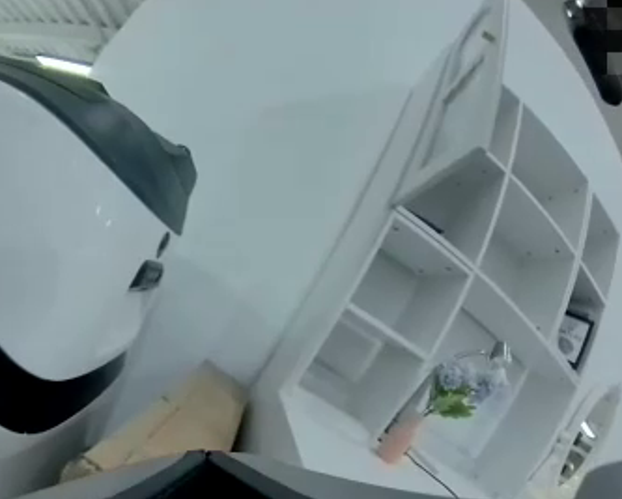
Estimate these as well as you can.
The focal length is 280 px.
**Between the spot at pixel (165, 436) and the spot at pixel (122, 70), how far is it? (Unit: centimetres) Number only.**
122.4

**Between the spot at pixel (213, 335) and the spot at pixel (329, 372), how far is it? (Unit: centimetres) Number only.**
38.5

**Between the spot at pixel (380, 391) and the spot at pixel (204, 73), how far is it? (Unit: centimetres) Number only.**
117.0

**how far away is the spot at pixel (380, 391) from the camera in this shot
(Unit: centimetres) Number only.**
75.2

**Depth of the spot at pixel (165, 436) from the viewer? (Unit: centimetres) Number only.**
28.9

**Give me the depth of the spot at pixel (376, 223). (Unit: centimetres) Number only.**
72.5

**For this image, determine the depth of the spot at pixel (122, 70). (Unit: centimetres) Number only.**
86.0

